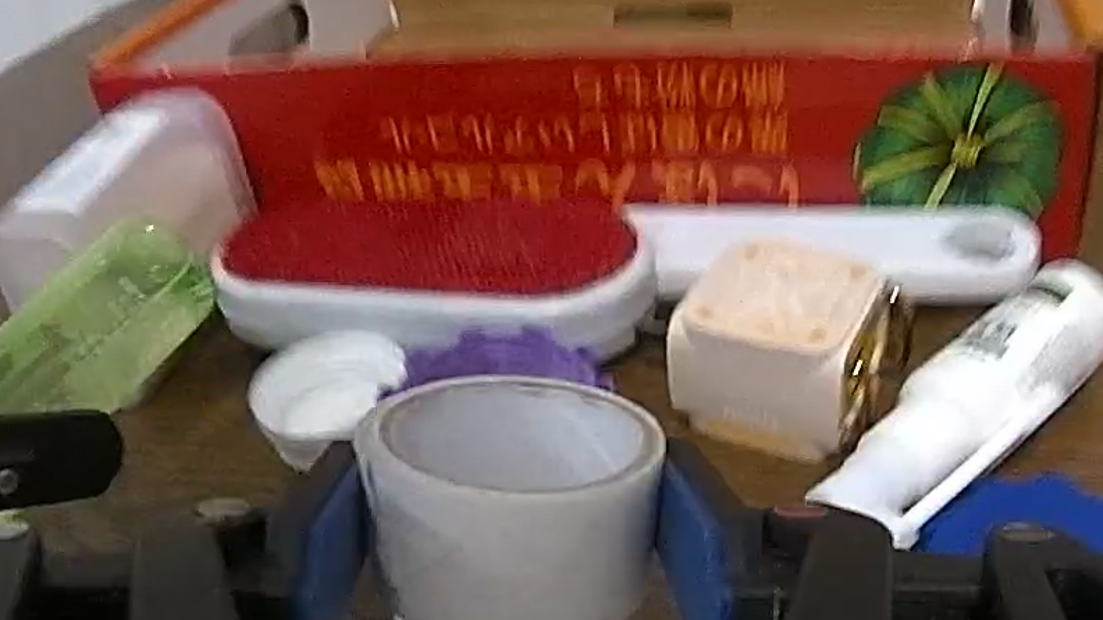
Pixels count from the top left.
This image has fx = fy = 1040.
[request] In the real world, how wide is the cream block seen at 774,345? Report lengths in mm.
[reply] approximately 50 millimeters
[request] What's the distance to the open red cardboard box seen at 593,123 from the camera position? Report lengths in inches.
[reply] approximately 11.6 inches
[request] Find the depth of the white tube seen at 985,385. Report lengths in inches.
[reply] approximately 8.1 inches
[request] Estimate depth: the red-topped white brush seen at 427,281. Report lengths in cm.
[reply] approximately 27.6 centimeters
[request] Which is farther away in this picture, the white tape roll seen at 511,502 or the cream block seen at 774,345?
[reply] the cream block
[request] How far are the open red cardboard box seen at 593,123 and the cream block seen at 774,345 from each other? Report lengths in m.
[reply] approximately 0.098 meters
